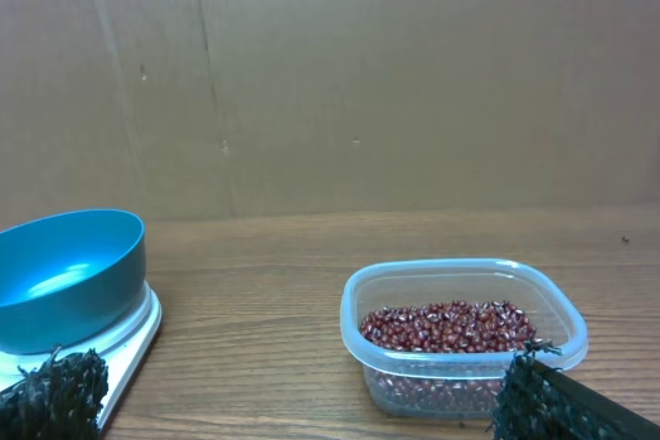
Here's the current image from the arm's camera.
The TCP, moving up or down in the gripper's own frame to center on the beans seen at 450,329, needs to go 125 mm down.
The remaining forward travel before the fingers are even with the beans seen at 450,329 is 172 mm.
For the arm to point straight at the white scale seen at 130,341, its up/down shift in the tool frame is 172 mm down.
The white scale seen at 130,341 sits 316 mm from the gripper's fingertips.
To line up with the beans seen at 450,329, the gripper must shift right.
